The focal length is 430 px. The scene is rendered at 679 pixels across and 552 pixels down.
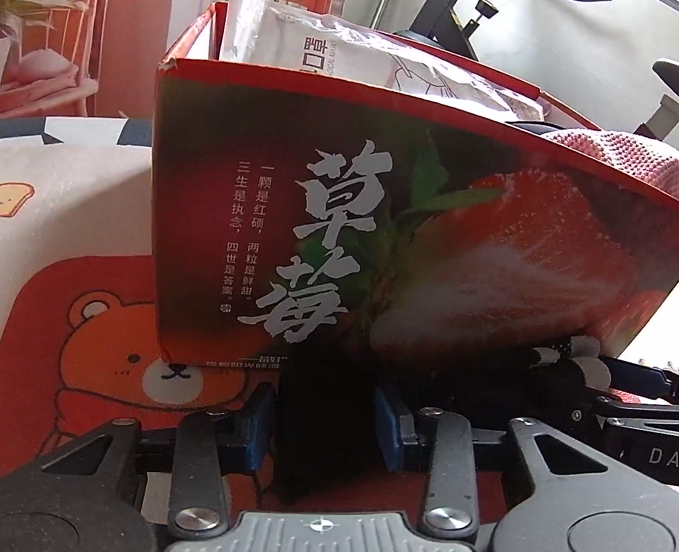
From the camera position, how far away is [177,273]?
0.468 feet

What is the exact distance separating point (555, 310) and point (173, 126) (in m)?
0.19

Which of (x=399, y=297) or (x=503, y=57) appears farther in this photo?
(x=503, y=57)

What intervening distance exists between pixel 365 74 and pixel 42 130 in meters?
0.31

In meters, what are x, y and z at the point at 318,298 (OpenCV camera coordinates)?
(-0.008, 0.009, 0.163)

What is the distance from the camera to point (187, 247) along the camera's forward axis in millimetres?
136

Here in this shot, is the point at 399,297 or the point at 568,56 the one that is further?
the point at 568,56

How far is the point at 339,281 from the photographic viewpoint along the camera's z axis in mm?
159

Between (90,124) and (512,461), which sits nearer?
(512,461)

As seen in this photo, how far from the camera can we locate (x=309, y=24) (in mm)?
271

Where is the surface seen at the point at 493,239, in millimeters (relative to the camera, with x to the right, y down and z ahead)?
(60, -14, 159)

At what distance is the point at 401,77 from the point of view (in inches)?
11.18

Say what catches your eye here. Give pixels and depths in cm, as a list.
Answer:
- white packet (308,44): 26.2 cm
- box (388,227): 14.6 cm
- bear-print red mat (63,364): 15.9 cm

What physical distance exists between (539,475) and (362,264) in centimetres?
10.0

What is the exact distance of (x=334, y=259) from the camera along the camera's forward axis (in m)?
0.15

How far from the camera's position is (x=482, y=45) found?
1.11 meters

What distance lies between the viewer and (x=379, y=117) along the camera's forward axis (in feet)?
0.39

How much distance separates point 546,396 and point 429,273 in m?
0.07
